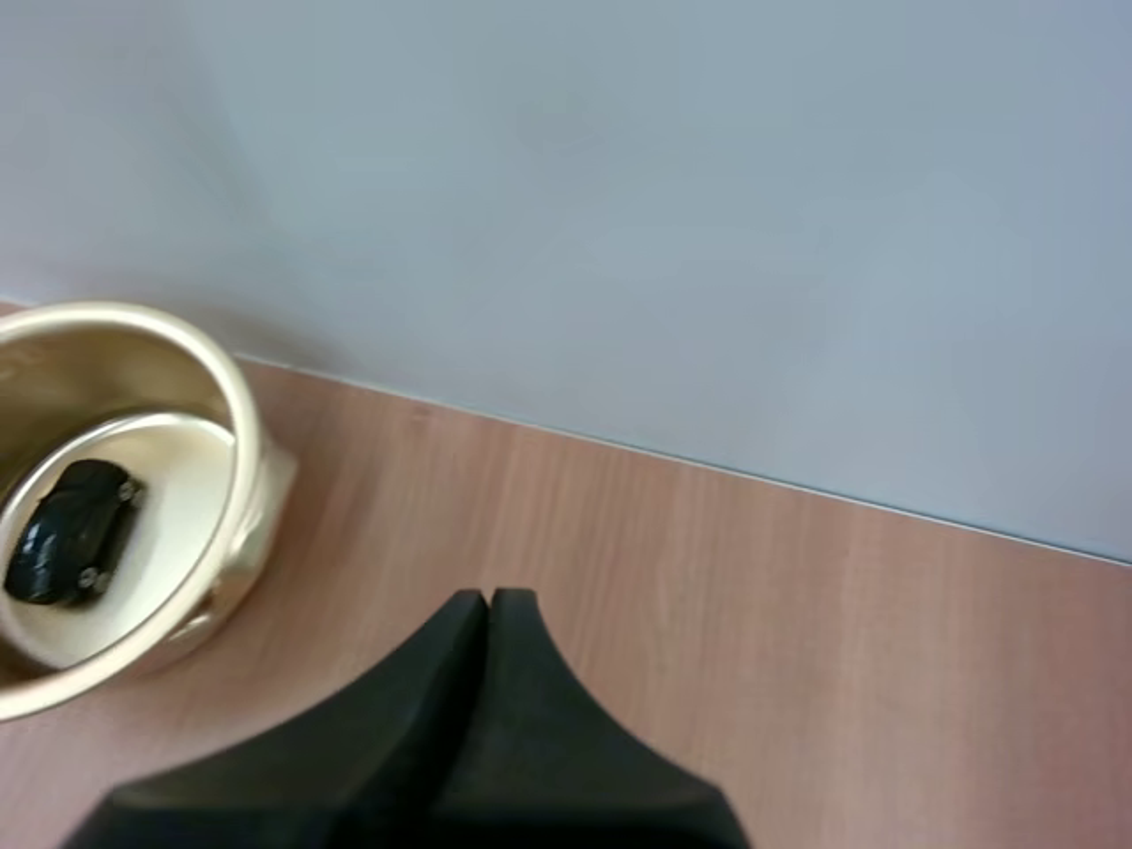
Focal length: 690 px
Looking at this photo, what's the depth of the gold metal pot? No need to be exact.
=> ~318 mm
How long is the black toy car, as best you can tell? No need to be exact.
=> ~64 mm
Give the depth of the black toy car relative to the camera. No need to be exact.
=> ~286 mm
